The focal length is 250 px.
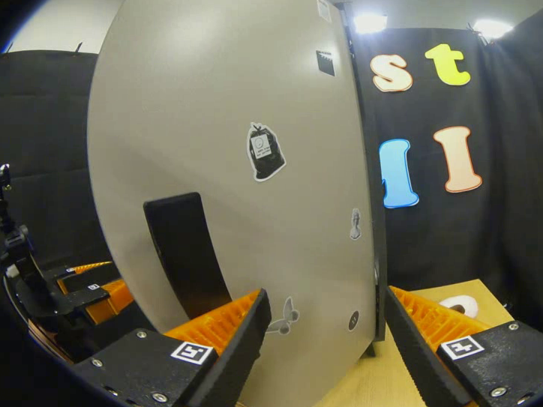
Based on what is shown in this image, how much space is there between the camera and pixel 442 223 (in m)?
0.74

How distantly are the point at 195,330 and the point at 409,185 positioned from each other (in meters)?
0.91

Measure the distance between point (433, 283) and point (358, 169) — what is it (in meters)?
0.79

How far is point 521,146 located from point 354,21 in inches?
32.63

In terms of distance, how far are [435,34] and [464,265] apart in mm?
1296

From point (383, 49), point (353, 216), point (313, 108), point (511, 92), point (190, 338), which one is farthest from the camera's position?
point (383, 49)

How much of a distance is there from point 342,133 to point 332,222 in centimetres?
13.5

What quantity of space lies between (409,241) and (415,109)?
2.060 ft

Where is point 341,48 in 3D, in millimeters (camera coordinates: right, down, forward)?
(99, -282, 294)

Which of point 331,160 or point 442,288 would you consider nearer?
point 331,160

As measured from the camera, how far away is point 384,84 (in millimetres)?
851

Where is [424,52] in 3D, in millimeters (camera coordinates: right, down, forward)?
(693, -828, 739)

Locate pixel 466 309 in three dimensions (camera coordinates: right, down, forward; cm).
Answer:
(45.2, 32.1, 38.3)

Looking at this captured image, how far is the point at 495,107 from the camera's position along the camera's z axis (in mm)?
593

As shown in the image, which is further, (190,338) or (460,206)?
(460,206)

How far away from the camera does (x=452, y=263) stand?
2.353ft

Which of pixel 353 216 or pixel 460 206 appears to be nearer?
pixel 353 216

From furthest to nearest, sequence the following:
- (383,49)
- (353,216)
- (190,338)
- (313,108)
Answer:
(383,49) > (353,216) > (313,108) > (190,338)

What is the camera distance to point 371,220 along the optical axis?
1.190 feet

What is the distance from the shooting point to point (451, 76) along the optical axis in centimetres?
69.4

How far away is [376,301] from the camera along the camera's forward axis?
1.302ft

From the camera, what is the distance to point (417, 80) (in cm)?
77.7

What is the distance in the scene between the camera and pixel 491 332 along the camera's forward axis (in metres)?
0.05
